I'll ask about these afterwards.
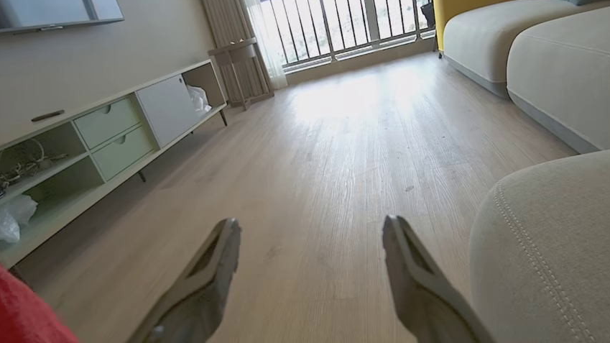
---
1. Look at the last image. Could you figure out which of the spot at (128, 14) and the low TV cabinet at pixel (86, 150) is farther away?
The spot at (128, 14)
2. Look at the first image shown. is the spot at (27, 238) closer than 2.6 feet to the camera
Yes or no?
No
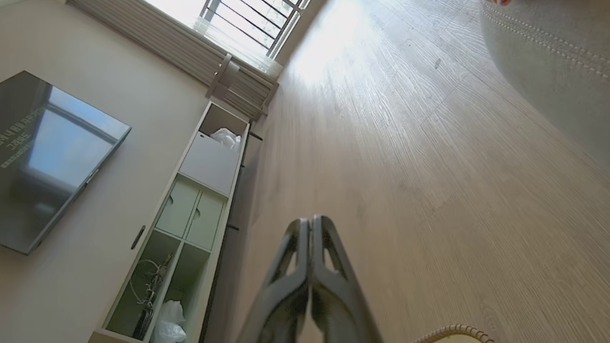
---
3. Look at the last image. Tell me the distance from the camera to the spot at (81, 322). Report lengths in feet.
4.5 feet
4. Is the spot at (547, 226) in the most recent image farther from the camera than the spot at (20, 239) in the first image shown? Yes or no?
No
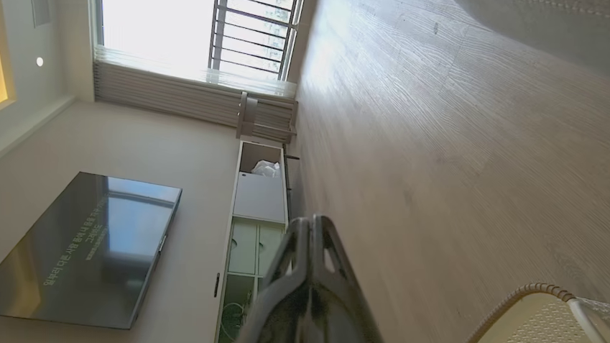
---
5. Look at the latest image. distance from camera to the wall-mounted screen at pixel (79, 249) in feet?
5.9 feet
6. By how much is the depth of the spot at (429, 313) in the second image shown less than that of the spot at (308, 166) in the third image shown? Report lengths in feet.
5.5 feet
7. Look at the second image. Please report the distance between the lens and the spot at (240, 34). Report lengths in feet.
11.0 feet
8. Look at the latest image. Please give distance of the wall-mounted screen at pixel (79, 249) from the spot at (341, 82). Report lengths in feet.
5.2 feet
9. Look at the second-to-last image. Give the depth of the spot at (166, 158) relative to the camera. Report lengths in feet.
7.5 feet
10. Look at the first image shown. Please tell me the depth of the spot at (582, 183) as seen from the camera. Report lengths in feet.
1.2 feet
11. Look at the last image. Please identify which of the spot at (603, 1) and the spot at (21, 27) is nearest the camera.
The spot at (603, 1)
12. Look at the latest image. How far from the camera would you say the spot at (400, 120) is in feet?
3.7 feet
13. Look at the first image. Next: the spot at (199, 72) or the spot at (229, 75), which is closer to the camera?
The spot at (199, 72)
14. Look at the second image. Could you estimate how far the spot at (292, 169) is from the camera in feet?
5.6 feet
